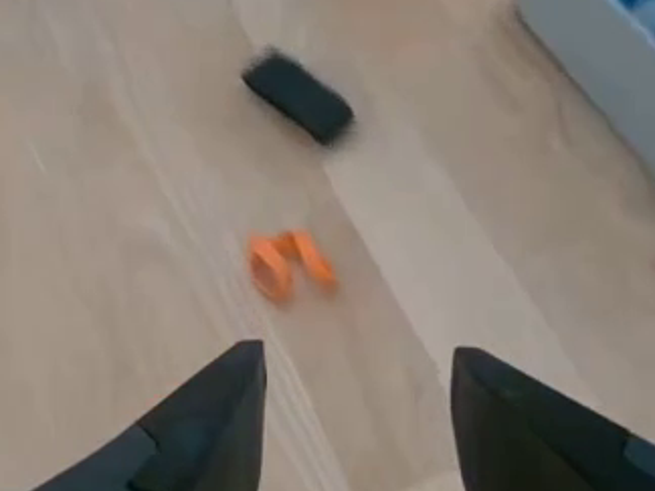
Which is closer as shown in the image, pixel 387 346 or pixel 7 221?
pixel 387 346

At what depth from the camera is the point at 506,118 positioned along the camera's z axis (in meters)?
0.298

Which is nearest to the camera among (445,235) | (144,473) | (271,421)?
(144,473)

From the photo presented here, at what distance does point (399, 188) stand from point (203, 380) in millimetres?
208

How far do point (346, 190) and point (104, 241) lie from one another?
0.356 ft

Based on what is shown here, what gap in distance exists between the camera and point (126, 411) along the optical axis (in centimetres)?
24.8

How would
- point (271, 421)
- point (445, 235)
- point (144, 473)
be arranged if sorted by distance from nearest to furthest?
point (144, 473) → point (271, 421) → point (445, 235)

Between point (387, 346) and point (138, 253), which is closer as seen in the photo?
point (387, 346)

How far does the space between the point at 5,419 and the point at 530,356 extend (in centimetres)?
20.3

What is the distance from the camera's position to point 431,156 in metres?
0.291

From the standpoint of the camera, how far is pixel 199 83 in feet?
1.060

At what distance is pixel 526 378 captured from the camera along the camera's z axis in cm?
9.1

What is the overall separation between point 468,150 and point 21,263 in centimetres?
20.2

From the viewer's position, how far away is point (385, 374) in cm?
24.7

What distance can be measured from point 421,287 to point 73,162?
0.568 ft

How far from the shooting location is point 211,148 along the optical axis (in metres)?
0.304

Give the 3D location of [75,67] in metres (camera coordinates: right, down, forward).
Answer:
(-0.131, -0.092, 0.336)

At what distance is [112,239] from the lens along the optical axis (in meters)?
0.285

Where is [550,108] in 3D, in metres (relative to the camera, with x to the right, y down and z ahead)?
(0.100, -0.061, 0.298)

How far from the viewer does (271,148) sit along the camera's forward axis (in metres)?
0.301

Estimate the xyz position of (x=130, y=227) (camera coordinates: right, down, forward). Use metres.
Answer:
(-0.087, -0.008, 0.287)

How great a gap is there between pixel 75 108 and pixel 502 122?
205mm

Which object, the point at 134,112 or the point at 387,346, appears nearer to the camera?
the point at 387,346
